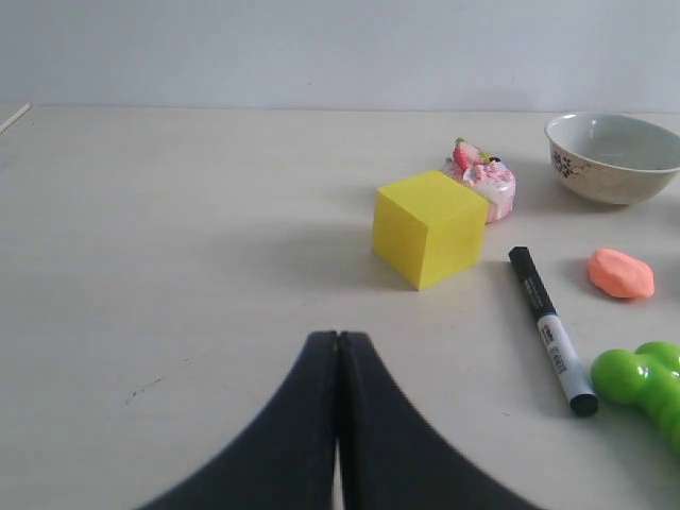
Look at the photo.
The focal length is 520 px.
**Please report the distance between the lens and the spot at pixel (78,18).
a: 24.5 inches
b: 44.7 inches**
a

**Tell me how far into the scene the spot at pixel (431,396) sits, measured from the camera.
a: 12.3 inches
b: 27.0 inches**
a

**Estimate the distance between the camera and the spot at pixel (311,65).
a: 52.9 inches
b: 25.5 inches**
b

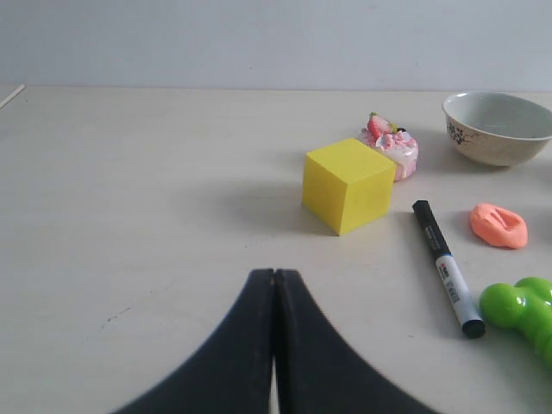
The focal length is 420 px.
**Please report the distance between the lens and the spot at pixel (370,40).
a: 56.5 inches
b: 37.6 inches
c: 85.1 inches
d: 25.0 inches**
d

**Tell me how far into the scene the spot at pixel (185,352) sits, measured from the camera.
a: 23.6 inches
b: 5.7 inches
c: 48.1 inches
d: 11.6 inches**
d

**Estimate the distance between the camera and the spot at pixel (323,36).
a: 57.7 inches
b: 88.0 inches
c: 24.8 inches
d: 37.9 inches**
c

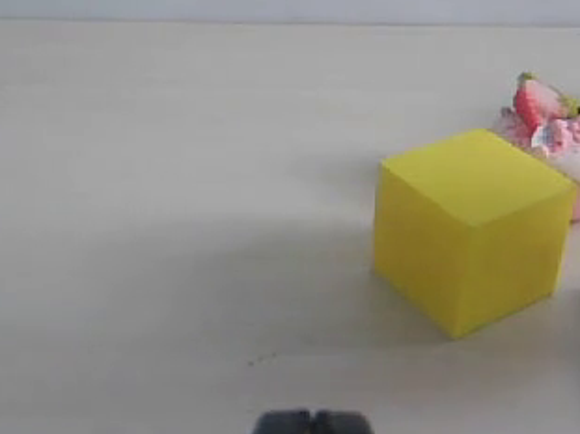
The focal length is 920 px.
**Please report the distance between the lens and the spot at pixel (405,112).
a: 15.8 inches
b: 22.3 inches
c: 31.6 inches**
b

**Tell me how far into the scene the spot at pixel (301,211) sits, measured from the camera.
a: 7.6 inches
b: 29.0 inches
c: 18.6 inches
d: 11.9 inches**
c

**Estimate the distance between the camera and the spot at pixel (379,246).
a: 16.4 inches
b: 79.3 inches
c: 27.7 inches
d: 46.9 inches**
a

